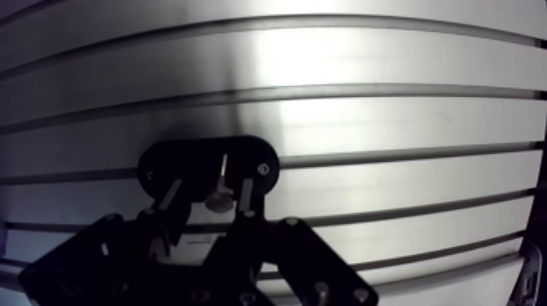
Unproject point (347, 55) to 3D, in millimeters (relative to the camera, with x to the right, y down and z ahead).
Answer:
(53, -73, 202)

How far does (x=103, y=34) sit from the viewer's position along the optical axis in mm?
193

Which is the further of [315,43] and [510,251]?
[510,251]

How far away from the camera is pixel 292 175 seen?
0.746ft

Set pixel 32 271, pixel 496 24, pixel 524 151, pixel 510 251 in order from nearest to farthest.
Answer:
pixel 32 271
pixel 496 24
pixel 524 151
pixel 510 251

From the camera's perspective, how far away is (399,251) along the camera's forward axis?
0.817ft

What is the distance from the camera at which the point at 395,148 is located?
221 mm

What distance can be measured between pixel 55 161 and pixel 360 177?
0.826 feet

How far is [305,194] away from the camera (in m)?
0.232

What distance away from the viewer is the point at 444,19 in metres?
0.192

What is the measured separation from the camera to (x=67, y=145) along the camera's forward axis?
0.712 ft

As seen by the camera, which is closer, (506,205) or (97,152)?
(97,152)

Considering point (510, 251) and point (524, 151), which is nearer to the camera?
point (524, 151)

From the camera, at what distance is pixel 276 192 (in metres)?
0.231

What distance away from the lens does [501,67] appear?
202 mm

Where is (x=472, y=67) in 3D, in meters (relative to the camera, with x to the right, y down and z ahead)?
(0.162, -0.075, 0.203)

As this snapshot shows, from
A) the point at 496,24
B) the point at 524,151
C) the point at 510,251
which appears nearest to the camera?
the point at 496,24

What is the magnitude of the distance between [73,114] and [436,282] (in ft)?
1.174

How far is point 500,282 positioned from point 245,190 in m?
0.302

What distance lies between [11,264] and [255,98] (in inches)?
13.42

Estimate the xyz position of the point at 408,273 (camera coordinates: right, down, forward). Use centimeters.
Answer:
(12.9, 10.5, 25.8)

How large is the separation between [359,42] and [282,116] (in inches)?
2.97

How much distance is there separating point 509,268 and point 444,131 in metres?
0.186
